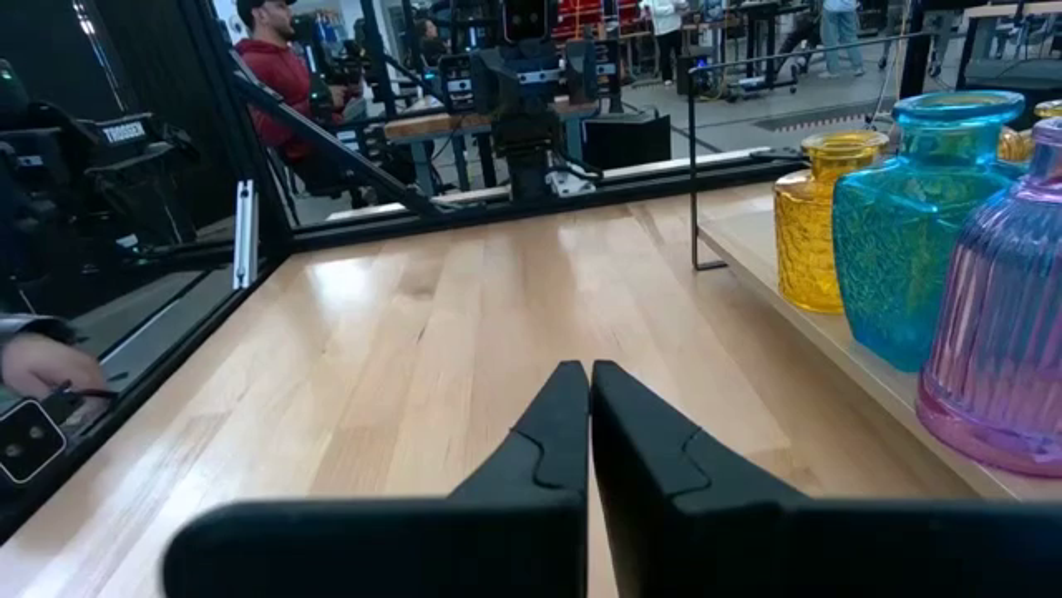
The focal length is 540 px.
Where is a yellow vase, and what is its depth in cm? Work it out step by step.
Position in the image: (842, 151)
Edges: (793, 303), (839, 133)
Span in the image = √((839 − 793)² + (303 − 133)²) = 176 px
Real span ≈ 10.8 cm
Distance from the camera = focal length × real span ÷ span in the image = 540 × 10.8 ÷ 176 = 33.1 cm
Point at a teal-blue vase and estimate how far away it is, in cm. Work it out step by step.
Position in the image: (905, 200)
Edges: (852, 329), (974, 92)
Span in the image = √((974 − 852)² + (329 − 92)²) = 267 px
Real span ≈ 12.7 cm
Distance from the camera = focal length × real span ÷ span in the image = 540 × 12.7 ÷ 267 = 25.7 cm
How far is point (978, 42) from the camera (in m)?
2.723
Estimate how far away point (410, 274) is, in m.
0.614
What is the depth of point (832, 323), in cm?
32.3
